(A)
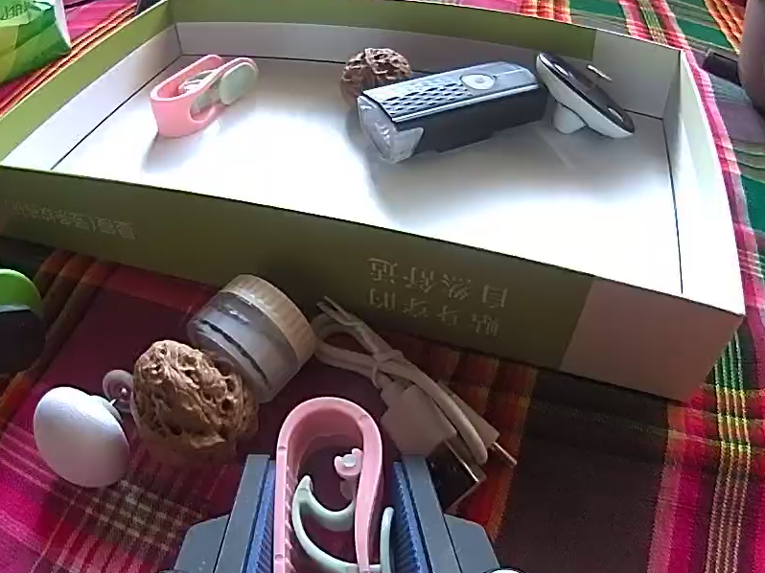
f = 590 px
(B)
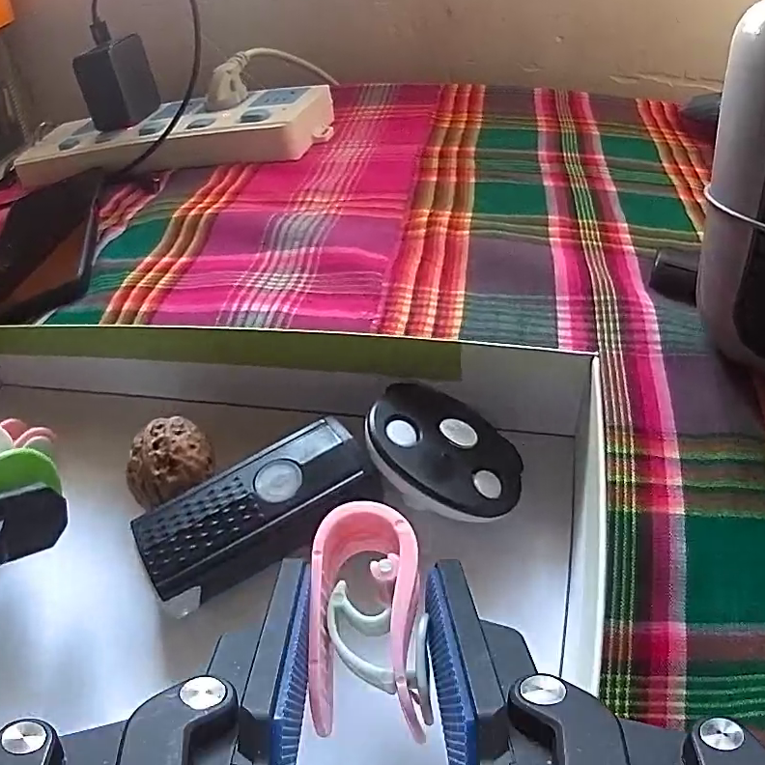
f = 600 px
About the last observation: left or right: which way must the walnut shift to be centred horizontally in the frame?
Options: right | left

right

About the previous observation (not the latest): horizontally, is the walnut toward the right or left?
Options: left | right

left

